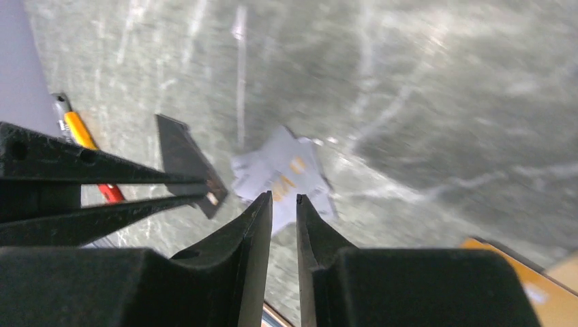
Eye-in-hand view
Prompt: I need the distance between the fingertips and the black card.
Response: About 171 millimetres straight-line.

